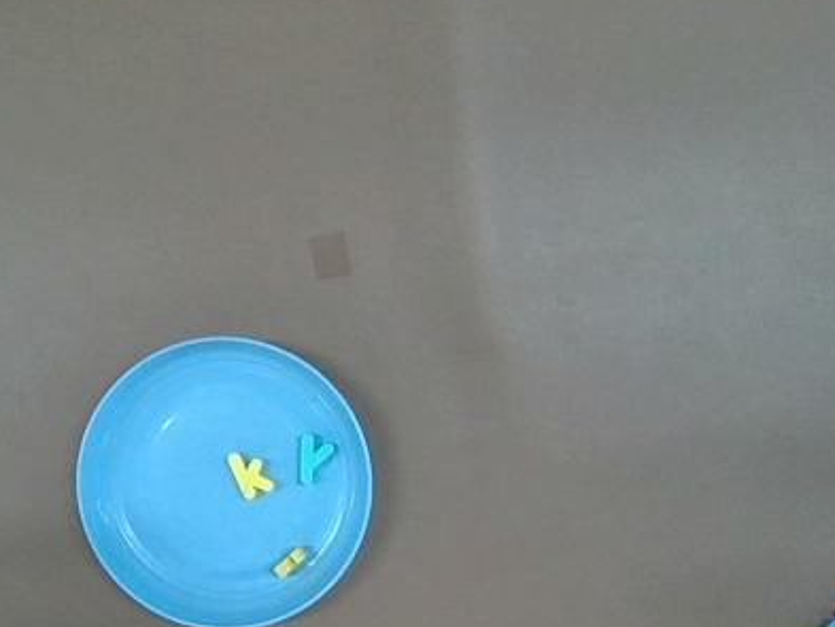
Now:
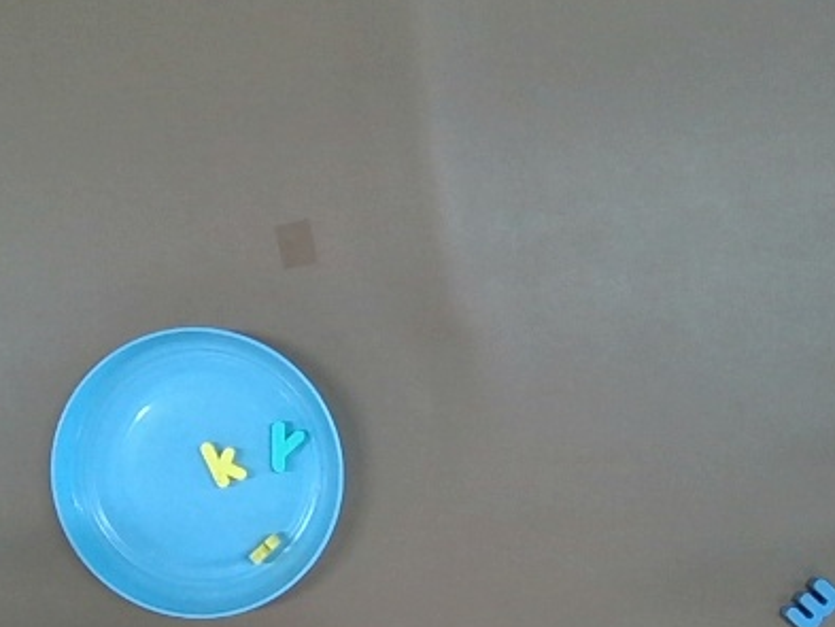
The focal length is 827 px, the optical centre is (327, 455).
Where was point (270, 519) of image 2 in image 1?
[296, 532]
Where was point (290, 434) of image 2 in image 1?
[318, 447]
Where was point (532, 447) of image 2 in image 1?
[561, 466]
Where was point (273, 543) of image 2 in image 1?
[298, 556]
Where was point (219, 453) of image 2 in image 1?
[247, 464]
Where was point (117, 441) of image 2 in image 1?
[144, 448]
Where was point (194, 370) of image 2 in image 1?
[223, 380]
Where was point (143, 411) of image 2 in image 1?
[171, 419]
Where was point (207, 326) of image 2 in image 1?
[237, 335]
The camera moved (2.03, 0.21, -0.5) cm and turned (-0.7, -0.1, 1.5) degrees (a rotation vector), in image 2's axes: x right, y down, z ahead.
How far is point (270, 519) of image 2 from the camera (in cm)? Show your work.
Match in image 1: (296, 532)
Lens distortion: small
Without the rotation = (296, 532) rotated by (0.7, 0.1, -1.5) degrees = (299, 523)
Parallax in x = 299 - 270 = 29 px
Pixels from centre = 299 - 327 = -28 px
Depth = (focal length * move right - pixels from centre * move ahead) / parallax = (827 * 2.03 - (-28) * (-0.5)) / 29 = (1678.81 - 14) / 29 = 1664.81 / 29 = 57.4 cm
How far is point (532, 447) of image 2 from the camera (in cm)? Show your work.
Match in image 1: (561, 466)
Lens distortion: small
Without the rotation = (561, 466) rotated by (0.7, 0.1, -1.5) degrees = (563, 450)
Parallax in x = 563 - 532 = 31 px
Pixels from centre = 563 - 327 = 236 px
Depth = (focal length * move right - pixels from centre * move ahead) / parallax = (827 * 2.03 - 236 * (-0.5)) / 31 = (1678.81 - (-118)) / 31 = 1796.81 / 31 = 58.0 cm
